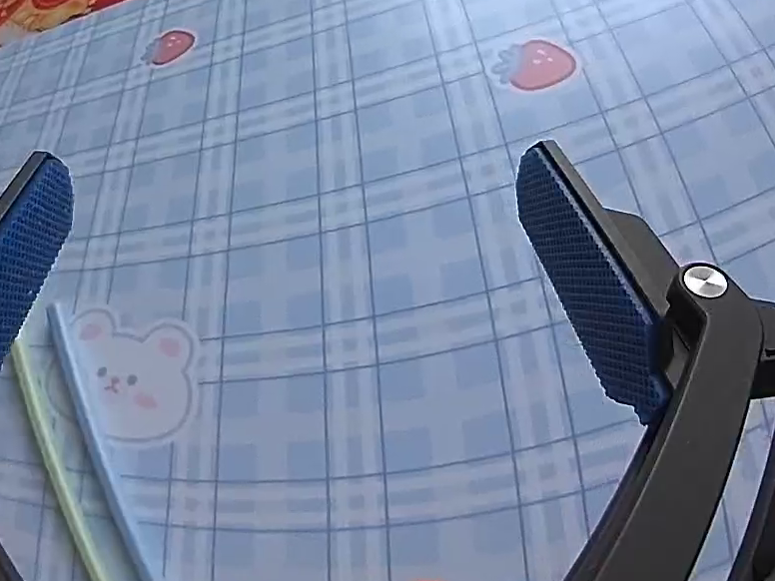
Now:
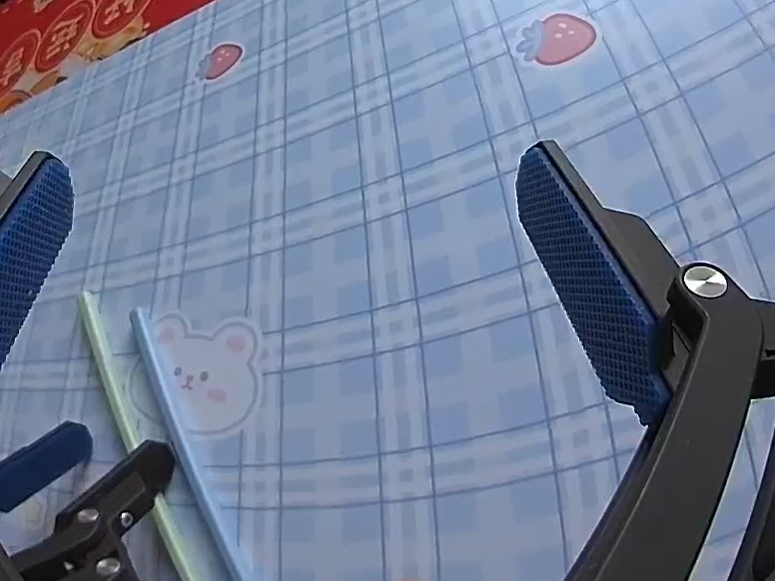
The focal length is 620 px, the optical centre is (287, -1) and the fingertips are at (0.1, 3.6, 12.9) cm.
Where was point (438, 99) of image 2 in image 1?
[406, 112]
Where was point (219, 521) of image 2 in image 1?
[137, 536]
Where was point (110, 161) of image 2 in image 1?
[41, 137]
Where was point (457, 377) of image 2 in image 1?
[417, 402]
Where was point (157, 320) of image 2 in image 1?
[81, 314]
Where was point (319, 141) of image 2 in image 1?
[274, 141]
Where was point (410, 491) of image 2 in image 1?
[361, 520]
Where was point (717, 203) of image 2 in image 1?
[693, 242]
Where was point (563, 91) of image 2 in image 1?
[540, 117]
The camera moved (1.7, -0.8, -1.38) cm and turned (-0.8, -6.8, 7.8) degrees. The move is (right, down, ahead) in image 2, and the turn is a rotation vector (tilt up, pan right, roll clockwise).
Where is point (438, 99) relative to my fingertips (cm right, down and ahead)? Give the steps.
In image 1: (406, 112)
Lens distortion: small
With the camera's turn undone = (406, 112) rotated by (0.8, 6.8, -7.8) degrees = (498, 84)
Disparity in x = 498 − 438 = 60 px
Pixels from centre = 498 − 287 = 211 px
Depth = (focal length × move right − pixels from centre × move ahead) ÷ disparity = (620 × 1.7 − 211 × (-1.38)) ÷ 60 = (1054 − (-291.18)) ÷ 60 = 1345.18 ÷ 60 = 22.4 cm
Right of the camera ≈ 5.6 cm
Down from the camera ≈ 3.7 cm
From the fingertips = (right, down, depth) − fingertips = (5.6, 3.7, 22.4) − (0.1, 3.6, 12.9) = (5.5, 0.1, 9.5) cm
Between the fingers? no
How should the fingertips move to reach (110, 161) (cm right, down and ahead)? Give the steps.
In image 1: (41, 137)
Lens distortion: too large to triangulate
Depth by eye ≈ 32.7 cm
Right of the camera ≈ -9.9 cm
Down from the camera ≈ 9.0 cm
From the fingertips = (right, down, depth) − fingertips = (-9.9, 9.0, 32.7) − (0.1, 3.6, 12.9) = (-10.0, 5.4, 19.8) cm
Between the fingers? no
